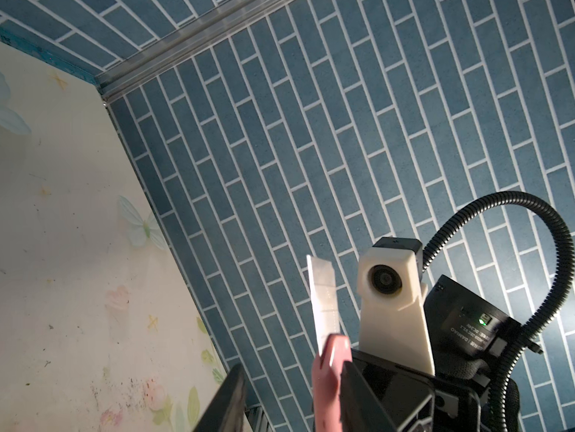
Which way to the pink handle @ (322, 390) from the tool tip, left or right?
right
